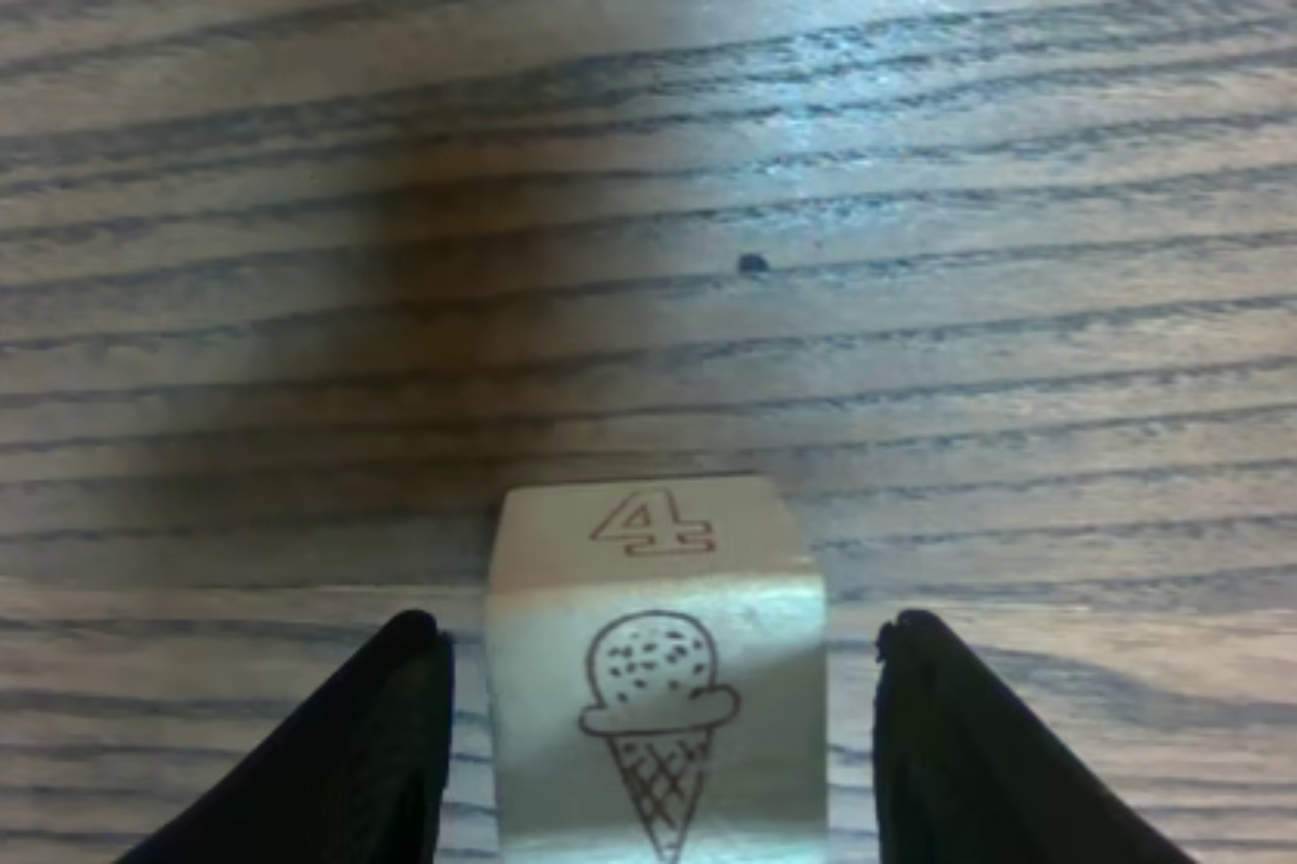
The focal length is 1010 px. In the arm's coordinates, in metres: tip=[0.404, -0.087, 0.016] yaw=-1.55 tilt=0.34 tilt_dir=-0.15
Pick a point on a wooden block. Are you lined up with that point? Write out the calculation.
Wooden block: at (657, 589)
Where the gripper would land: (640, 667)
Gap right in the picture ≈ 0.000 m
Gap up in the picture ≈ 0.011 m
Picture right, in the arm's axes = (cos(yaw), sin(yaw)) = (cos(-1.55), sin(-1.55)) = (0.021, -1.000)
Picture up, in the arm's axes = (-sin(yaw), cos(yaw)) = (1.000, 0.021)
Move = gap right × picture right + gap up × picture up = 0.000 × (0.021, -1.000) + 0.011 × (1.000, 0.021) = (0.011, 0.000) m
Target = tip + move = (0.404, -0.087) + (0.011, 0.000) = (0.415, -0.087) m
Length of the move = √(0.011² + 0.000²) = 0.011 m
Lined up (within 0.02 m)? 0.011 < 0.02, so yes
